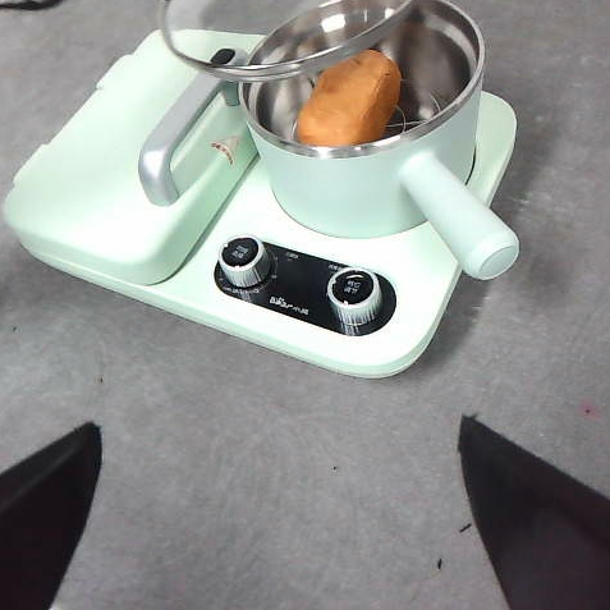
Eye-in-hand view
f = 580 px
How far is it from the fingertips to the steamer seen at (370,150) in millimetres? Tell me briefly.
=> I'd put it at 249 millimeters.
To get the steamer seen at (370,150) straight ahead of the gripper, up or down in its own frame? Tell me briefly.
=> It's up in the gripper's frame.
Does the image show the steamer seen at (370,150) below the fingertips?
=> No.
